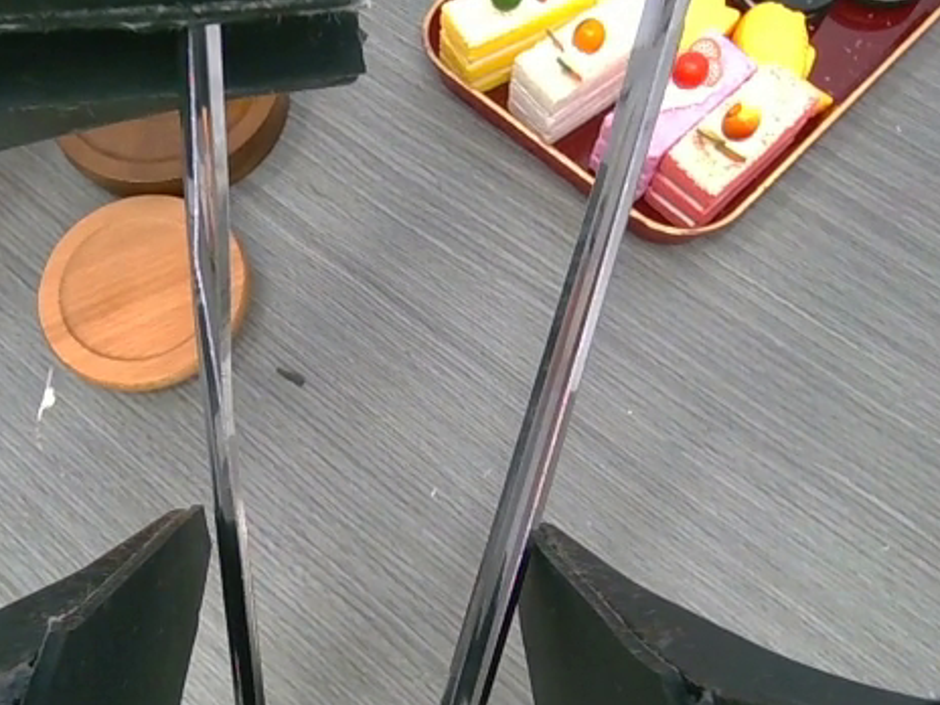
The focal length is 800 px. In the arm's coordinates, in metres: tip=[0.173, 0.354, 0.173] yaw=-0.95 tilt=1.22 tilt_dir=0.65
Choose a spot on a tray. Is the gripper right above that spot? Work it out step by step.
Tray: at (862, 39)
Where the gripper would land: (402, 634)
Error right in the picture ≈ 0.213 m
Error up in the picture ≈ 0.264 m
Picture right, in the arm's axes = (cos(yaw), sin(yaw)) = (cos(-0.95), sin(-0.95)) = (0.582, -0.813)
Picture up, in the arm's axes = (-sin(yaw), cos(yaw)) = (0.813, 0.582)
Move = error right × picture right + error up × picture up = 0.213 × (0.582, -0.813) + 0.264 × (0.813, 0.582) = (0.339, -0.020) m
Goal = tip + move = (0.173, 0.354) + (0.339, -0.020) = (0.512, 0.334) m
Length of the move = √(0.339² + (-0.020)²) = 0.340 m
Lined up (within 0.02 m)? 0.340 ≥ 0.02, so no
